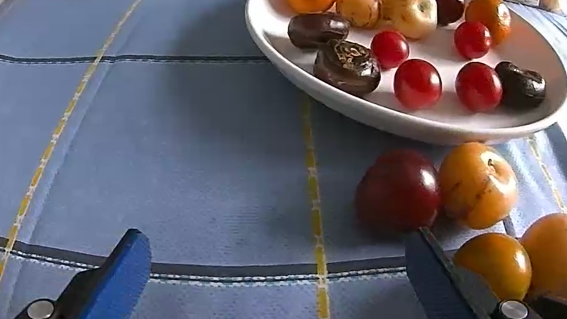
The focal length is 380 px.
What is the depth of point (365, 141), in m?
0.22
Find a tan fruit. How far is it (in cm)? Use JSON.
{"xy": [561, 255], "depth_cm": 12.3}
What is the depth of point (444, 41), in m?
0.29
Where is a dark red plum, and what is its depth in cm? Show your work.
Position in the image: (397, 190)
Opposite edges: (354, 200), (439, 185)
Apparent size = √((439 - 354)² + (200 - 185)²) = 86 px
True size ≈ 3.8 cm
Distance = focal length × true size / apparent size = 380 × 3.8 / 86 = 16.8 cm
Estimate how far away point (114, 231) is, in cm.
16.5
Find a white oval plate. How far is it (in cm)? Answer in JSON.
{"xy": [278, 34], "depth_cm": 27.1}
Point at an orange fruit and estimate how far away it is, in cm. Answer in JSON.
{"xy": [478, 184], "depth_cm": 15.1}
